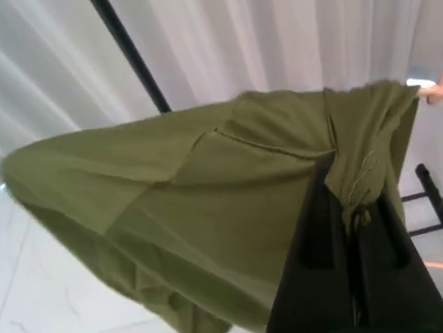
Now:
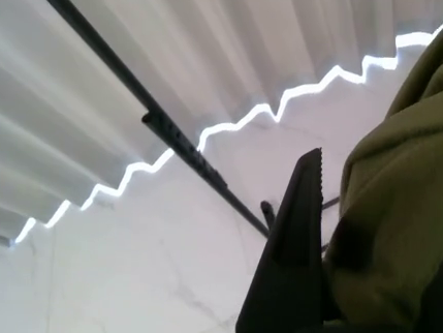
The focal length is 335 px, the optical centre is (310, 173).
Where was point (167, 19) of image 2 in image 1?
[197, 17]
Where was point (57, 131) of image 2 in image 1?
[66, 95]
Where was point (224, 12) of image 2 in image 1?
[251, 23]
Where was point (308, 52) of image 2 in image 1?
[322, 75]
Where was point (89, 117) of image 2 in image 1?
[100, 88]
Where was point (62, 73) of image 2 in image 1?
[85, 44]
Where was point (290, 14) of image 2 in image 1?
[313, 38]
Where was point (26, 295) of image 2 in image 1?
out of view
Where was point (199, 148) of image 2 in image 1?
hidden
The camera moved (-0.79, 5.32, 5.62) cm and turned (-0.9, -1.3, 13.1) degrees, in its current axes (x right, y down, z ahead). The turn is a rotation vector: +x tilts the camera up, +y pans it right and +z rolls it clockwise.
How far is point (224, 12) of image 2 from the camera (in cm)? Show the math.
In image 1: (251, 23)
Lens distortion: small
Without the rotation = (251, 23) rotated by (0.9, 1.3, -13.1) degrees = (225, 34)
Shift in y = 34 − 12 = 22 px
Pixels from centre = 34 − 173 = -139 px
Depth = (focal length × move down − pixels from centre × move ahead) / shift = (335 × 5.32 − (-139) × 5.62) / 22 = (1782.2 − (-781.18)) / 22 = 2563.38 / 22 = 116.5 cm
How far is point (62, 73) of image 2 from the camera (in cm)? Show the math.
In image 1: (85, 44)
Lens distortion: small
Without the rotation = (85, 44) rotated by (0.9, 1.3, -13.1) degrees = (71, 93)
Shift in y = 93 − 73 = 20 px
Pixels from centre = 93 − 173 = -80 px
Depth = (focal length × move down − pixels from centre × move ahead) / shift = (335 × 5.32 − (-80) × 5.62) / 20 = (1782.2 − (-449.6)) / 20 = 2231.8 / 20 = 111.6 cm
